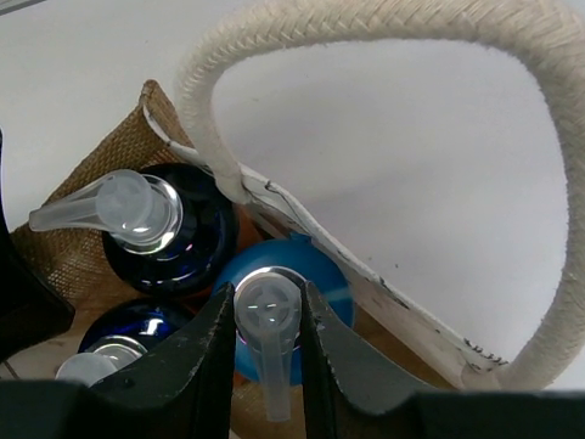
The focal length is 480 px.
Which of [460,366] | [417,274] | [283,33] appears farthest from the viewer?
[417,274]

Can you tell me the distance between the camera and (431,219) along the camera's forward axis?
31.6 cm

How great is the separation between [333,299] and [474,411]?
0.142 meters

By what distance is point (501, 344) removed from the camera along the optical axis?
0.299m

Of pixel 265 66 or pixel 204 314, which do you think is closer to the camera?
pixel 204 314

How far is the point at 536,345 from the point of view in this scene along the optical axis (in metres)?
0.116

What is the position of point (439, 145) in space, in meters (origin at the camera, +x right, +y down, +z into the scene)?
(0.099, -0.050, 0.325)

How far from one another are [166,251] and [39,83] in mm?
258

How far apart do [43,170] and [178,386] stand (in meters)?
0.313

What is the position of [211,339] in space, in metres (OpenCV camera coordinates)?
(-0.017, 0.025, 0.098)

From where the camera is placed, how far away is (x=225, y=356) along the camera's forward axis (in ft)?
0.371

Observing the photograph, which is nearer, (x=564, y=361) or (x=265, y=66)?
(x=564, y=361)

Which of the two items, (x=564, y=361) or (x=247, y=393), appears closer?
(x=564, y=361)

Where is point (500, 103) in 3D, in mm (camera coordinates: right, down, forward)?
(142, -79, 328)

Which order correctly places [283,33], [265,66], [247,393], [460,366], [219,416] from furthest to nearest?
[265,66] > [247,393] > [460,366] > [219,416] > [283,33]

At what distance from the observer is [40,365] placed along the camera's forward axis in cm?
19.5

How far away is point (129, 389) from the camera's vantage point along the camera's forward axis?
2.79 inches

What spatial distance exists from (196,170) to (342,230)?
0.495 ft

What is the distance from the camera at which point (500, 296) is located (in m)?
0.304

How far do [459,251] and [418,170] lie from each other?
0.059 m

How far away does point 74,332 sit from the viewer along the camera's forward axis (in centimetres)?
22.0

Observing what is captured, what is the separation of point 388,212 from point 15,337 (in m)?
0.225

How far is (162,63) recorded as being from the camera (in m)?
0.348
